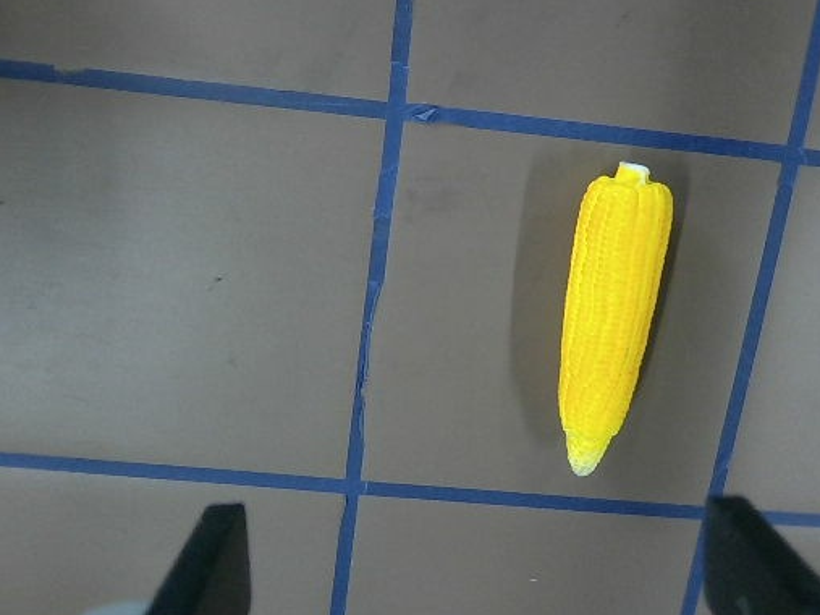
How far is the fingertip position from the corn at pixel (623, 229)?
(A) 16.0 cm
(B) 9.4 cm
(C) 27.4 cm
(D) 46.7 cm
C
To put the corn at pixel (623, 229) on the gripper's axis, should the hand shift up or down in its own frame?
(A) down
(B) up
B
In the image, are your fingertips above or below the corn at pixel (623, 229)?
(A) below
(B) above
A
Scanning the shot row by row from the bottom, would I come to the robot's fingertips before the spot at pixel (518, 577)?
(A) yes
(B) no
B
